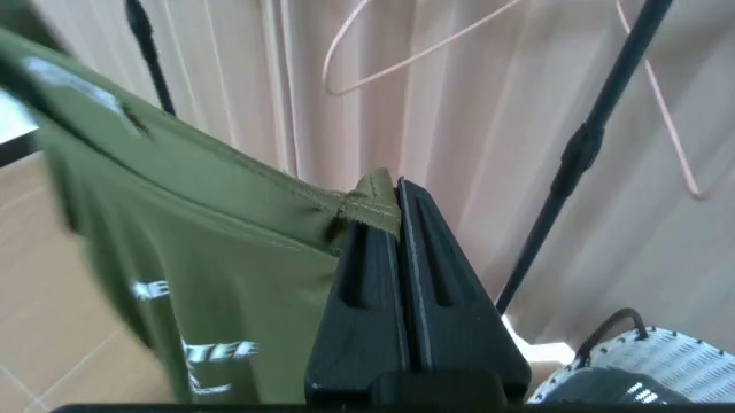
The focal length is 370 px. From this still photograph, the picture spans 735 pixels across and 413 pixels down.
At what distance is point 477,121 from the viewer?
2.373 ft

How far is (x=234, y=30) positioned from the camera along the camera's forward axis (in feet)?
2.596

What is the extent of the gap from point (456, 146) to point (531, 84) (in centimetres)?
18.4

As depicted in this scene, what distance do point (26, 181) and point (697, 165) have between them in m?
2.033

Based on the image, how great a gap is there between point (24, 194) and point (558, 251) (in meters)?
1.799

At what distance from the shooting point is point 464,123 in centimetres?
73.4

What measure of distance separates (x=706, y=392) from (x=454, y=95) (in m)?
0.676

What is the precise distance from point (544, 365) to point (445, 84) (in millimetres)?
753

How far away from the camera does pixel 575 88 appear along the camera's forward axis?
624 mm

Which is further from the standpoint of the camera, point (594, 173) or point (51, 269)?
point (51, 269)

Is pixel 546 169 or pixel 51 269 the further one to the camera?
pixel 51 269

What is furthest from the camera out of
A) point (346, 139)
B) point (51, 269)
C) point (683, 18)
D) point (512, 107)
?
point (51, 269)

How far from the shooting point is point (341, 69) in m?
0.758

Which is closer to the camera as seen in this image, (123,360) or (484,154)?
(484,154)

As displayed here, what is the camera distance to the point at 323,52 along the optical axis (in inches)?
30.20

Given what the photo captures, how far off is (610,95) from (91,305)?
131.7cm

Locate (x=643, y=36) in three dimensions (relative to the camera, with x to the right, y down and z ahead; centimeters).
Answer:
(23.8, -14.8, 31.7)

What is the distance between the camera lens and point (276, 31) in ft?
2.476

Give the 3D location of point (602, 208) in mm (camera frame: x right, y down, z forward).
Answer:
(484, 0, 762)

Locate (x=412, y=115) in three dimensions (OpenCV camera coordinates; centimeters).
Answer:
(9.7, -19.2, 77.1)

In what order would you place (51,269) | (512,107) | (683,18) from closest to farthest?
1. (683,18)
2. (512,107)
3. (51,269)

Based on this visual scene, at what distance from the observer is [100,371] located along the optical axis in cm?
95.4

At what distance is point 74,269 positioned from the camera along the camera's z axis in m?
1.161
